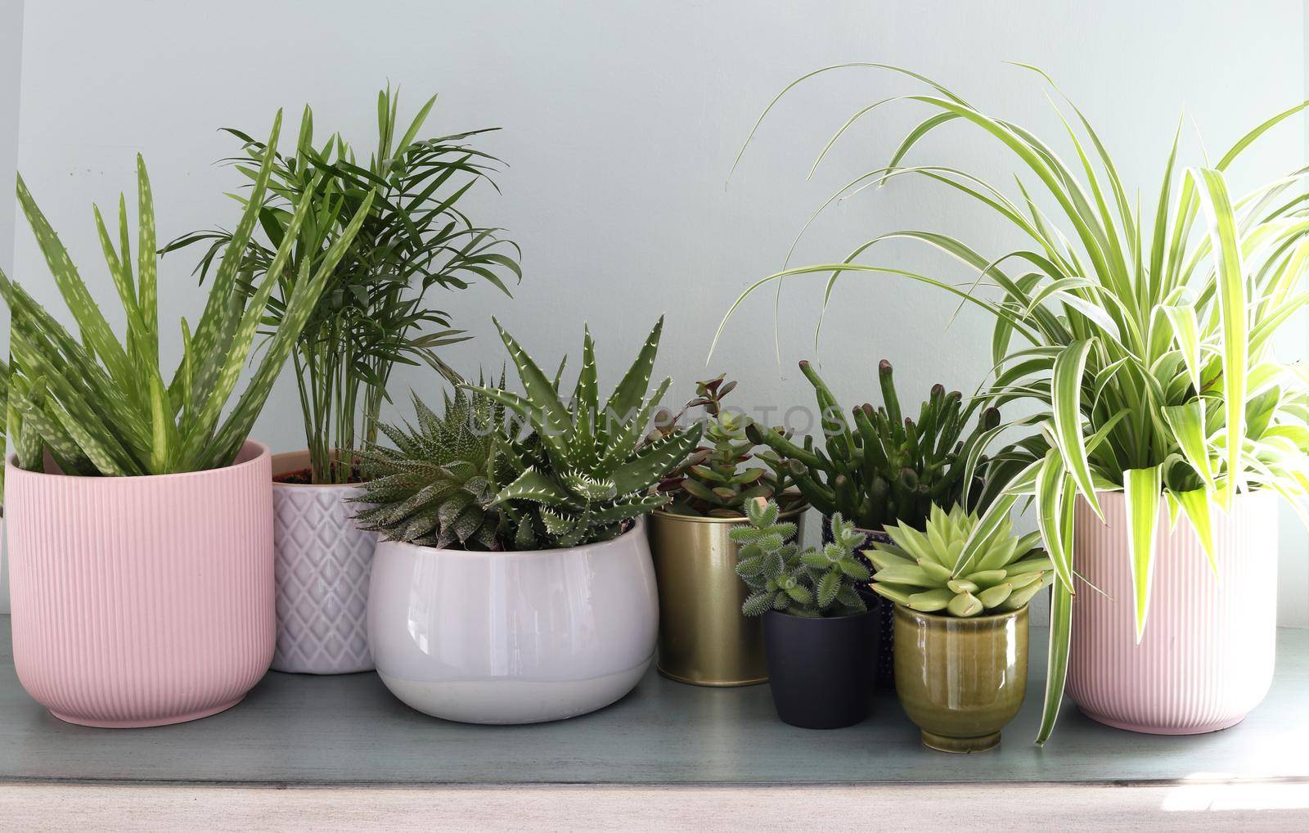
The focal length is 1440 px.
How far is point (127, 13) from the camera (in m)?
1.15
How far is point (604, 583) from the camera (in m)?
0.96
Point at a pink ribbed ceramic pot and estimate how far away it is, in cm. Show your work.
Location: (1181, 621)
Endpoints: (1121, 726), (1241, 495)
Span in the image = √((1241 − 1121)² + (726 − 495)²) = 260 px
Real span ≈ 16.6 cm
Depth = focal length × real span ÷ span in the image = 1440 × 16.6 ÷ 260 = 91.9 cm
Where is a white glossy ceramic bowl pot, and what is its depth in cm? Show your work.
Location: (512, 629)
Endpoints: (368, 634), (656, 621)
Span in the image = √((656 − 368)² + (634 − 621)²) = 288 px
Real span ≈ 18.9 cm
Depth = focal length × real span ÷ span in the image = 1440 × 18.9 ÷ 288 = 94.5 cm
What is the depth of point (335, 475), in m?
1.07
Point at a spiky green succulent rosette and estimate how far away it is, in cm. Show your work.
Location: (582, 452)
Endpoints: (528, 549), (661, 318)
Span in the image = √((661 − 528)² + (549 − 318)²) = 267 px
Real span ≈ 17.5 cm
Depth = focal length × real span ÷ span in the image = 1440 × 17.5 ÷ 267 = 94.4 cm
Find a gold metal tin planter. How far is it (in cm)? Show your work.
Location: (706, 601)
Endpoints: (691, 516), (717, 685)
Span in the image = √((717 − 691)² + (685 − 516)²) = 171 px
Real span ≈ 12.2 cm
Depth = focal length × real span ÷ span in the image = 1440 × 12.2 ÷ 171 = 102.7 cm
